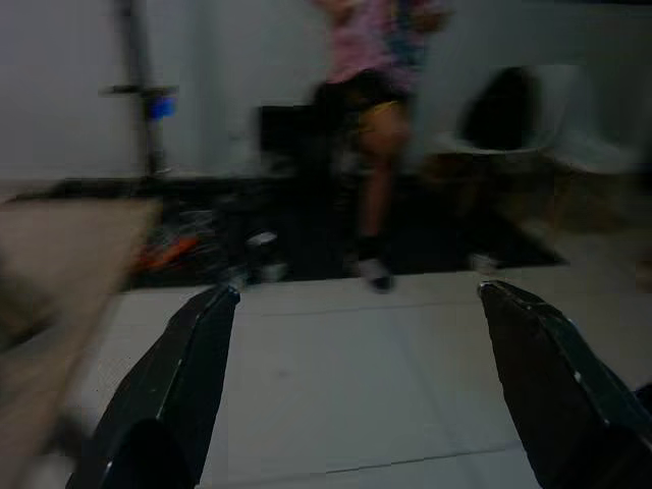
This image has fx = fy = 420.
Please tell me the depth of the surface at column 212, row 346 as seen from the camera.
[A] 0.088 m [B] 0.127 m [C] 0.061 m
A
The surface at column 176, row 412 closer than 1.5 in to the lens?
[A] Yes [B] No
B
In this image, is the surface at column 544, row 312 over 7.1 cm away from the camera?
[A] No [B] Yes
B
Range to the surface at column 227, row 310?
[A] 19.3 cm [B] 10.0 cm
B
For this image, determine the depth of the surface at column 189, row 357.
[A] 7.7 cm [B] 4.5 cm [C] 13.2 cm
A
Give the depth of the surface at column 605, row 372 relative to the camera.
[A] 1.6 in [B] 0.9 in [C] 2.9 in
C
